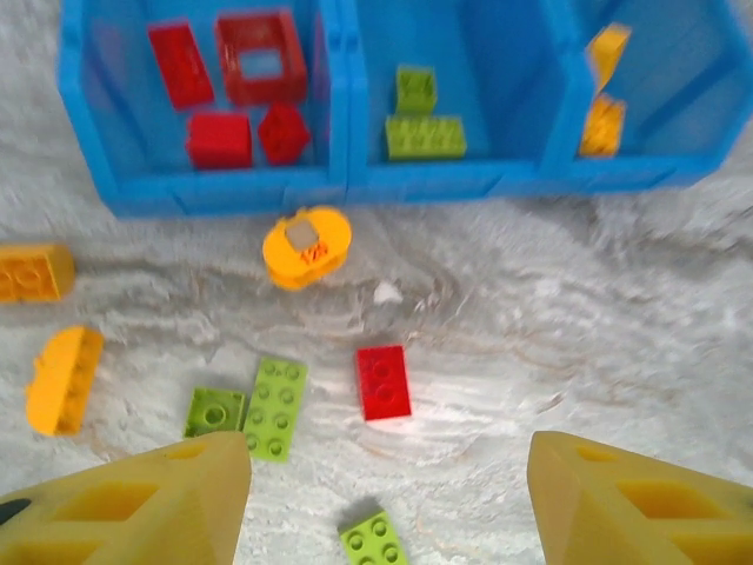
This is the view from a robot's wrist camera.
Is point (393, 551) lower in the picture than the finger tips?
Yes
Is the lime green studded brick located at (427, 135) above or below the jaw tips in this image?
Above
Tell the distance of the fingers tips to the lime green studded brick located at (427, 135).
Approx. 320 mm
